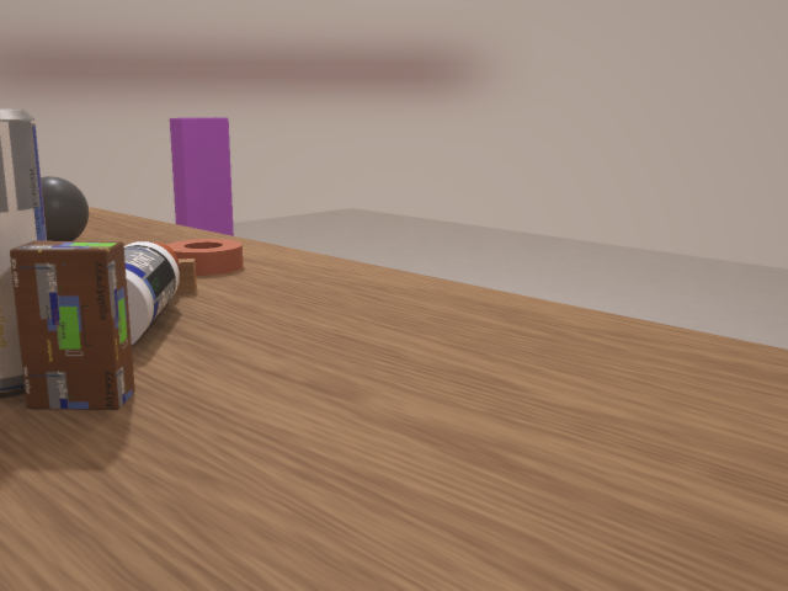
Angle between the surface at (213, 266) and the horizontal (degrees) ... 90°
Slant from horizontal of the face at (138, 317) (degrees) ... 90°
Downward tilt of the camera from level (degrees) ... 14°
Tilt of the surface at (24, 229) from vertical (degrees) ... 0°
